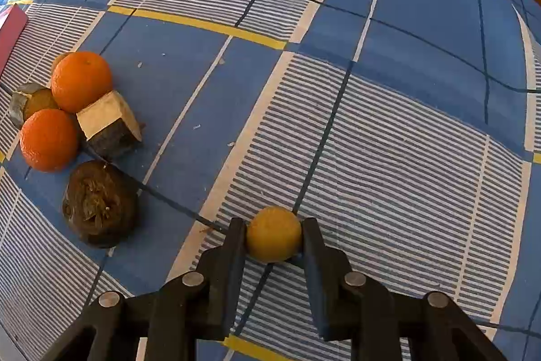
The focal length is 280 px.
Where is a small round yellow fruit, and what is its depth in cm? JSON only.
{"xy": [274, 228], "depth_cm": 10.9}
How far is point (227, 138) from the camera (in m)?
0.142
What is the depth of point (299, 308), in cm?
11.0
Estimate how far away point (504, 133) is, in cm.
13.2
